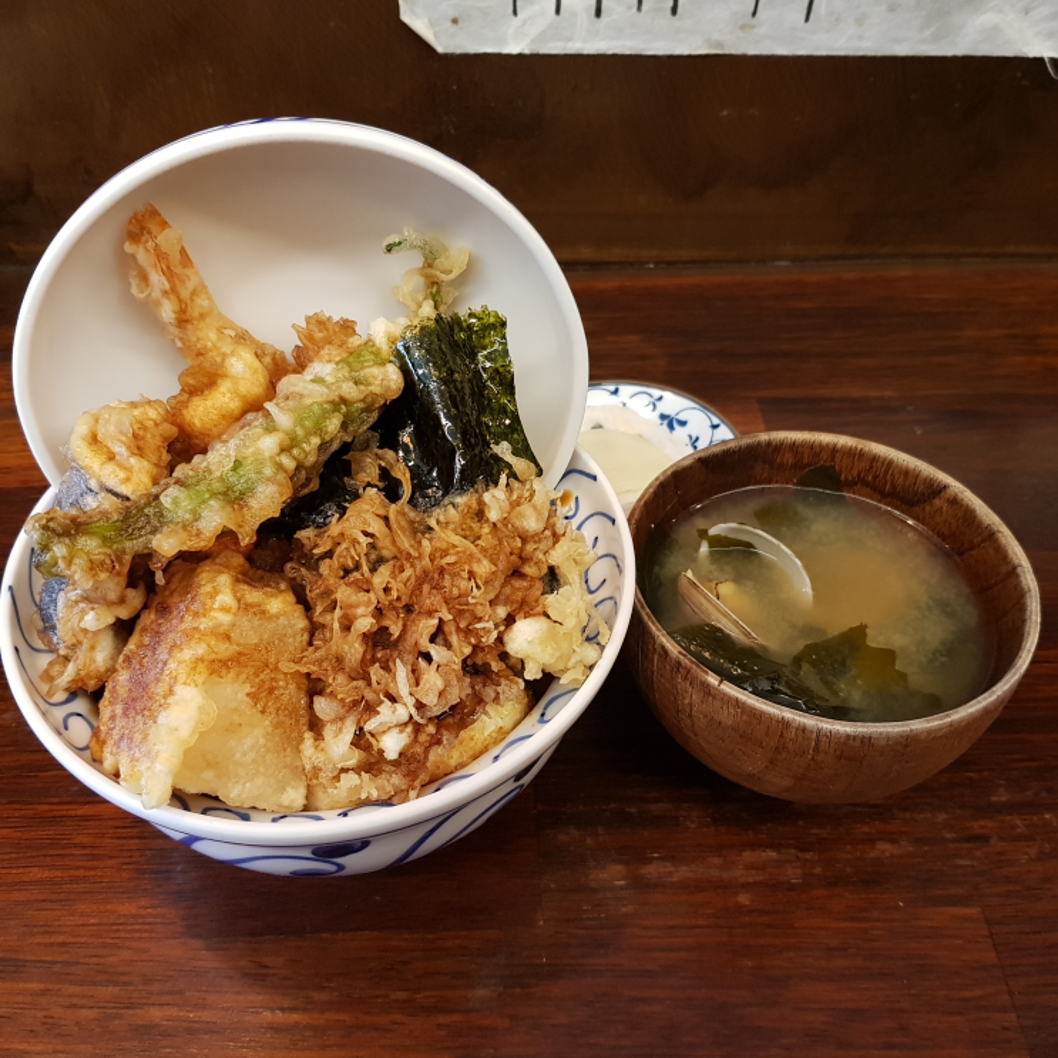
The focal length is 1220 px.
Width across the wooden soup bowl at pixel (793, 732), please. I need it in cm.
10.6

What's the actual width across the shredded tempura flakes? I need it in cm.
7.1

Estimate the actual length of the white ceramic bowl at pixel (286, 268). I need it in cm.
14.3

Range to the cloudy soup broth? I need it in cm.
36.4

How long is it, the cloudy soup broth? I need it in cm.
10.7

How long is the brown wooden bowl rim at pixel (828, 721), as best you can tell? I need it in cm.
10.5

